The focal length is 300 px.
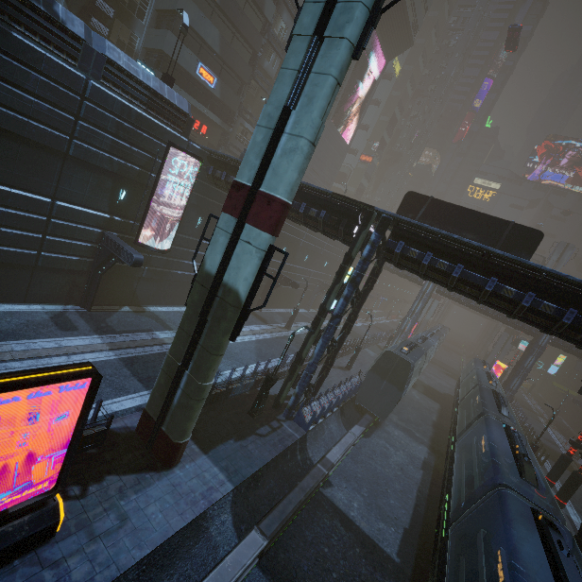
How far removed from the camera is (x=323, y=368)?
18.6 m

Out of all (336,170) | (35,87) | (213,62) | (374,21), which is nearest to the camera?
(374,21)

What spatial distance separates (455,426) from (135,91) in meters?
29.6

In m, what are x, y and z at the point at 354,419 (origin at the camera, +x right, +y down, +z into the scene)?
(4.71, 9.48, 22.27)

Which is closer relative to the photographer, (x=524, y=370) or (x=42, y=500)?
(x=42, y=500)

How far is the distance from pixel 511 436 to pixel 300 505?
34.5 ft

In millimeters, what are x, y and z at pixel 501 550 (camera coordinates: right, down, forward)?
(5395, 6663, 7713)

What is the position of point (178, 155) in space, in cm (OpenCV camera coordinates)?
(-713, -854, 1914)

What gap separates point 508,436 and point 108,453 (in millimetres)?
17464

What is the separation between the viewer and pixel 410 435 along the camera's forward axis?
24.0 m

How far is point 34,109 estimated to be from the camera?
1319 centimetres

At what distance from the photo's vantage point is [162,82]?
17.6 meters

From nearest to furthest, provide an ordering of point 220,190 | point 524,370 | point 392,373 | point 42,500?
1. point 42,500
2. point 392,373
3. point 220,190
4. point 524,370

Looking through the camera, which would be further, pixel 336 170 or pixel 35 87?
pixel 336 170

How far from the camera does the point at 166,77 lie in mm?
19220

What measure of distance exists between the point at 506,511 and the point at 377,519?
6.33 meters

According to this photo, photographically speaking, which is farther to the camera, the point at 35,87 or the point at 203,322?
the point at 35,87

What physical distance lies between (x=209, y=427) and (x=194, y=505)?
3832 mm

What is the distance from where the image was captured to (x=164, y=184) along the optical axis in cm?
1932

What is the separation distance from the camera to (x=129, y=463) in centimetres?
1041

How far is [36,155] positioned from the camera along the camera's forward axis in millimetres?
14080

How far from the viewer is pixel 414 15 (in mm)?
47181

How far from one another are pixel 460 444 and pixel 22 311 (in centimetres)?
2551
